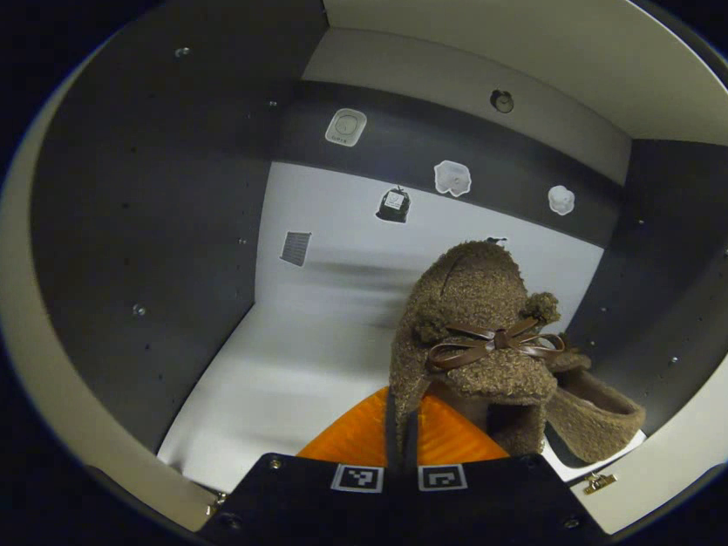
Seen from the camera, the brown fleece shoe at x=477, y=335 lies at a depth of 0.121 meters.
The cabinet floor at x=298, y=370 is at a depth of 0.264 meters.
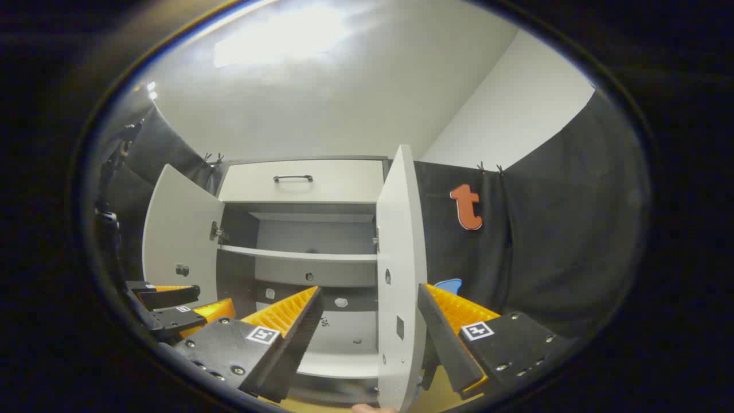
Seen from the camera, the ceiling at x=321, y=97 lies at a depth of 1.556 meters.
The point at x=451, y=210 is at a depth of 0.830 meters.
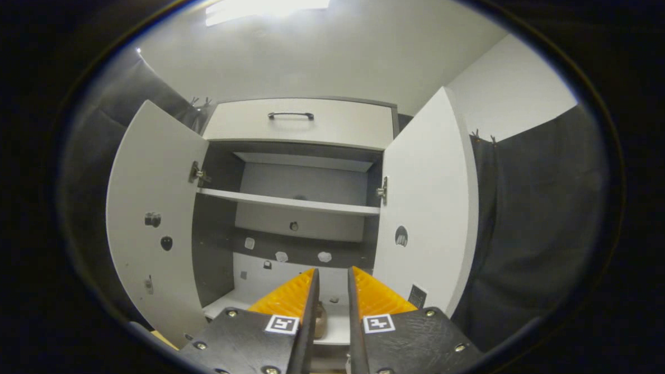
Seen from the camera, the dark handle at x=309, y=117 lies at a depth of 0.410 meters.
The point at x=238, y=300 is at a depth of 0.487 meters.
